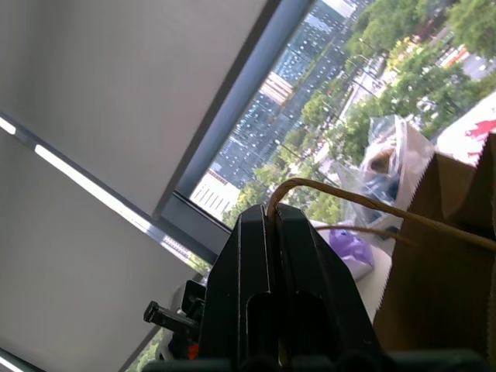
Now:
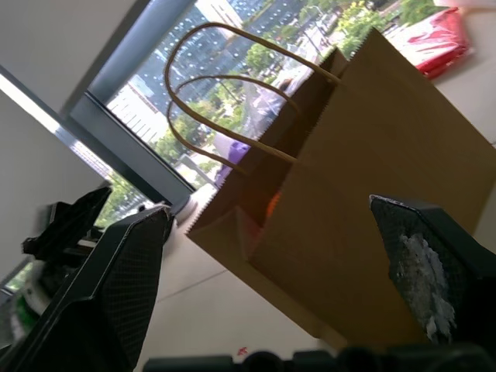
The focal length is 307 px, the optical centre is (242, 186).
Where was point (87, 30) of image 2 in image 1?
[169, 140]
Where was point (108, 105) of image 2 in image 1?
[190, 197]
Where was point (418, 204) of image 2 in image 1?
on the gripper
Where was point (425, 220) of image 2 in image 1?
on the gripper
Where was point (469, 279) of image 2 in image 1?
on the gripper
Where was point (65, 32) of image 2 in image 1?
[151, 145]
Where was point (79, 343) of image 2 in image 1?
on the gripper
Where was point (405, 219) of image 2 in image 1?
on the gripper
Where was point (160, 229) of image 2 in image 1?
on the gripper
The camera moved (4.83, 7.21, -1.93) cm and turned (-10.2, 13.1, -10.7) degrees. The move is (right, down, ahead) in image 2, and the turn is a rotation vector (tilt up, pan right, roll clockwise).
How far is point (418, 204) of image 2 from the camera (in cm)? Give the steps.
Match in image 1: it moves with the camera, so can't triangulate
Depth by eye ≈ 8.0 cm
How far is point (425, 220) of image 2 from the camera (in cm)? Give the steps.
Match in image 1: it moves with the camera, so can't triangulate
Depth by eye ≈ 7.2 cm
